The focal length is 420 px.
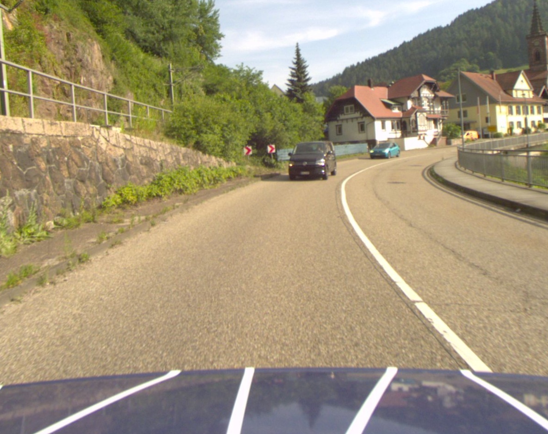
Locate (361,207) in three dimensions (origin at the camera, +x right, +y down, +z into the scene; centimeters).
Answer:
(249, -32, 1242)

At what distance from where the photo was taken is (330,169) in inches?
877

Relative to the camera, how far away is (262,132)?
29055 mm

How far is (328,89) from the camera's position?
240ft

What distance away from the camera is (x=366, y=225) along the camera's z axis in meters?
9.65

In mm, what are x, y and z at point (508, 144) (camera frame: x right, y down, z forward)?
(26938, -8572, 49564)

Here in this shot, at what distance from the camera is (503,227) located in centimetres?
960

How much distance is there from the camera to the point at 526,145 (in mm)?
53522

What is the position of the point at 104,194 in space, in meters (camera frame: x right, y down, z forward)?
(-4.22, -0.57, 10.21)

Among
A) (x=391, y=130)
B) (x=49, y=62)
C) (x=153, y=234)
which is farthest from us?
(x=391, y=130)

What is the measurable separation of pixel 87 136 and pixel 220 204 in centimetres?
457

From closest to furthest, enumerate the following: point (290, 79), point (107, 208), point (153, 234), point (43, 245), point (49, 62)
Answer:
point (43, 245), point (153, 234), point (107, 208), point (49, 62), point (290, 79)

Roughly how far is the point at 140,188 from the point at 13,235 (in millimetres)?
5678

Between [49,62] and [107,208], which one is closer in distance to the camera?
[107,208]

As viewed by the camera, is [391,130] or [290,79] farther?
[391,130]

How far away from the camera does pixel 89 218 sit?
9138 mm

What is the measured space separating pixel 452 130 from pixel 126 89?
53994 mm

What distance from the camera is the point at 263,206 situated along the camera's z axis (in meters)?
12.7

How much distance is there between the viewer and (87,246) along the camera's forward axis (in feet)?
23.9

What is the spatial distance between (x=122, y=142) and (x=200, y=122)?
5.93 m

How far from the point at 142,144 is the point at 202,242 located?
21.2 ft

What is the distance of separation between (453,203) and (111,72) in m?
26.8

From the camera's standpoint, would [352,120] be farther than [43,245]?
Yes
